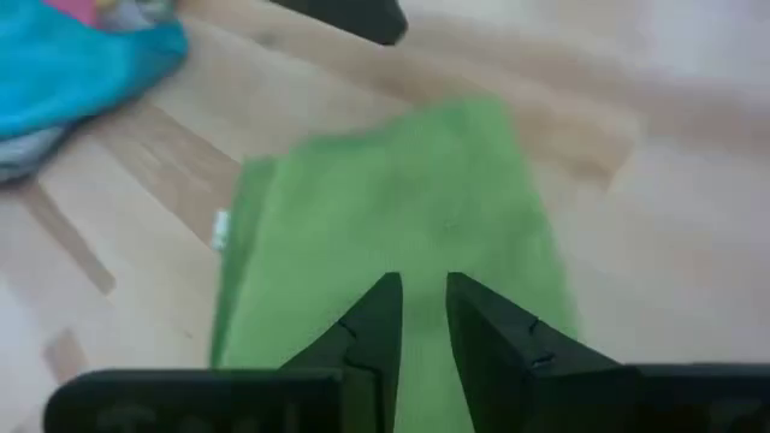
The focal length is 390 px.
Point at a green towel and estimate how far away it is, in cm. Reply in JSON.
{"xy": [404, 197], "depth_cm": 19.1}
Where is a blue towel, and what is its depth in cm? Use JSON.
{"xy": [76, 67], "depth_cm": 28.0}
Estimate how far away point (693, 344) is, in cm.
13.5
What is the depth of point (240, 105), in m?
0.264
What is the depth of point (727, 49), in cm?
20.5
